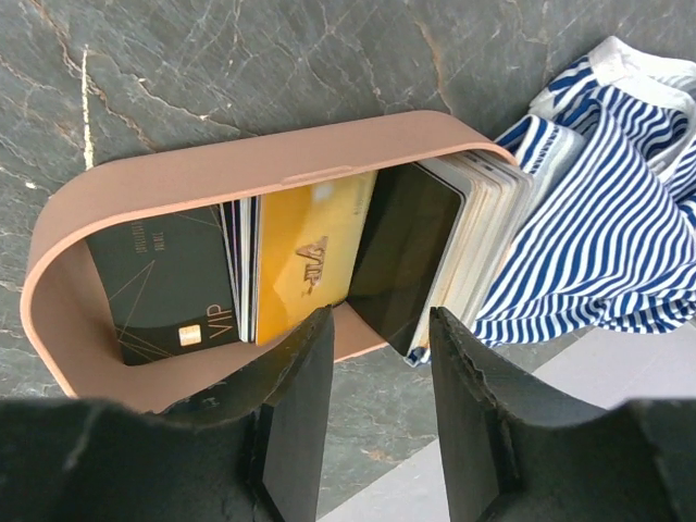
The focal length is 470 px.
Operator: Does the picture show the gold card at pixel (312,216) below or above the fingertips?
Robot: The gold card at pixel (312,216) appears above the fingertips in the picture.
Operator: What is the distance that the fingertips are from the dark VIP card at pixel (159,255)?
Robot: Distance is 3.5 inches.
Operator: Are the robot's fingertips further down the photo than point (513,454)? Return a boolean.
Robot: False.
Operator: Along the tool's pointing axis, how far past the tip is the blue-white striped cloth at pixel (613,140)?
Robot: Around 4.4 inches forward.
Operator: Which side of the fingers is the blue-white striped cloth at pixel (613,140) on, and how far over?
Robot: 4.5 inches right, roughly.
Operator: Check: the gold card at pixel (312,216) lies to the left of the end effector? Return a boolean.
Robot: True
